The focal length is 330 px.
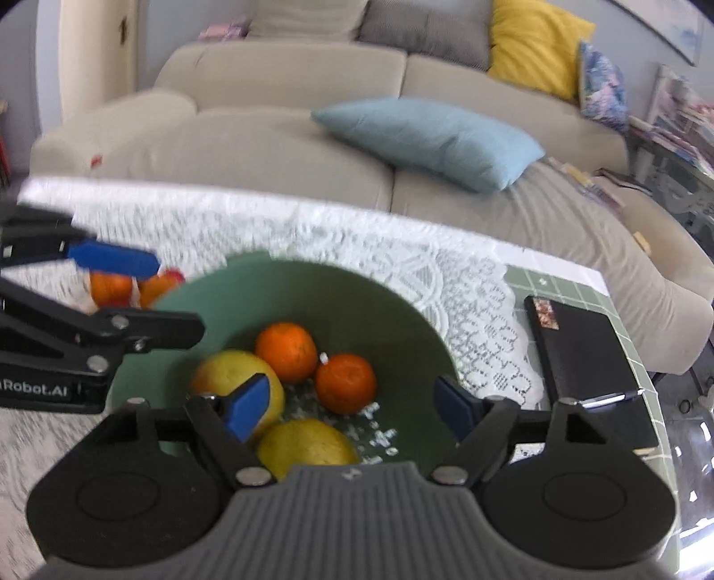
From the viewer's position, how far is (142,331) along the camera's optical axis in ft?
0.37

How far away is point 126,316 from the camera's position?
4.23 inches

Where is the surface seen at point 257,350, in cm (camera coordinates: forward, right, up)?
(23.7, -7.0, -3.7)

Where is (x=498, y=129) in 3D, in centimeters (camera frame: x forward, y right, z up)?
(60.1, 31.2, 36.7)

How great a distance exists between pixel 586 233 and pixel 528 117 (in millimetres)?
649

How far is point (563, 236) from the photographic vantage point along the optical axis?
0.55 meters

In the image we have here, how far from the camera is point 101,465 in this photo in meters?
0.05

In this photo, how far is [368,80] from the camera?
3.147 ft

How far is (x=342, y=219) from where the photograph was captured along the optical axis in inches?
17.85

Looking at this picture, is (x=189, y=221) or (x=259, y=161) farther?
(x=259, y=161)

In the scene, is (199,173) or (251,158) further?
(251,158)

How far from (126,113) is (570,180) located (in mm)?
1377

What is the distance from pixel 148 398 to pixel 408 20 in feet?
4.28

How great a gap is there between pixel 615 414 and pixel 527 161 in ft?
1.88

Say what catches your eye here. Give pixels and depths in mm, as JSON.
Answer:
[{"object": "flat black rectangular case", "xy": [585, 353], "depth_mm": 302}, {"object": "green bowl", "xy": [393, 308], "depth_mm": 225}]

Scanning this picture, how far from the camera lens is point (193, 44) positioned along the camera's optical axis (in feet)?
3.16

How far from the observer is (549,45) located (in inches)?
31.33

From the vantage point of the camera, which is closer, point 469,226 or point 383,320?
point 383,320
